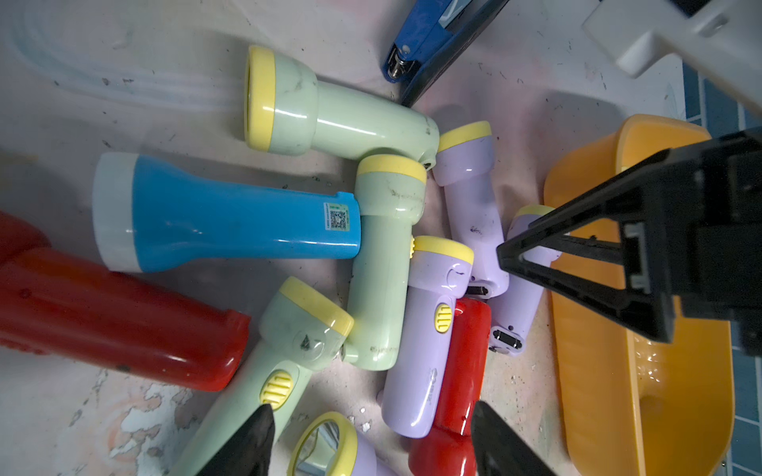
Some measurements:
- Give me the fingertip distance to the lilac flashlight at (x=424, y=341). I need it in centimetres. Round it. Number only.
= 8
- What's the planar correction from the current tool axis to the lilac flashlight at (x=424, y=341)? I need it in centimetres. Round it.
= right 3 / down 4
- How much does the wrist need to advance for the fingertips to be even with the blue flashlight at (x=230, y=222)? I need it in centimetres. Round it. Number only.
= 5
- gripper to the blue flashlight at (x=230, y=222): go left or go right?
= left
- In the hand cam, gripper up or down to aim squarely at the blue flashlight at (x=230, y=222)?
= up
